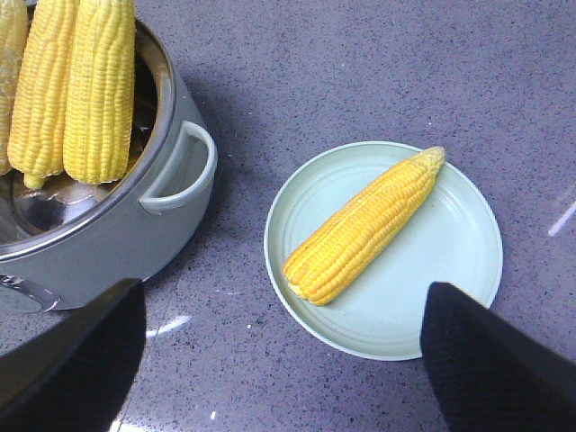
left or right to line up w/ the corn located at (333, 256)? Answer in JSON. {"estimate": "right"}
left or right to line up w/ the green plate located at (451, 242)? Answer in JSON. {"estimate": "right"}
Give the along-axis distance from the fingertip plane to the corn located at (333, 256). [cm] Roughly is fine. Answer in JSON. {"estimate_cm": 21}
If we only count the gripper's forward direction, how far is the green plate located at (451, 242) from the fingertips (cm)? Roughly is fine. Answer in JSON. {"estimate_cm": 25}
